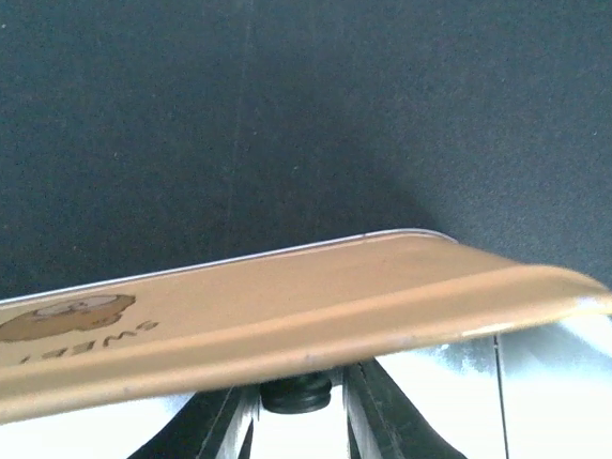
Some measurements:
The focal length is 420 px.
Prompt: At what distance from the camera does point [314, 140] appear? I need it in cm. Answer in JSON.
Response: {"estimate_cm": 9.8}

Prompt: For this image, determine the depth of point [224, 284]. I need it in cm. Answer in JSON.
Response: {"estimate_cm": 7.7}

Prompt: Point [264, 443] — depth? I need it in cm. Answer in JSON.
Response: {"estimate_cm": 10.3}

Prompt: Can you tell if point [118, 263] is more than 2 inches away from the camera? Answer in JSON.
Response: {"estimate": true}

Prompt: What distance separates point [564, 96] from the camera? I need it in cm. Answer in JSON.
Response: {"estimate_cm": 10.3}

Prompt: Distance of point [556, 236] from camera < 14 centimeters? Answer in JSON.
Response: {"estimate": true}

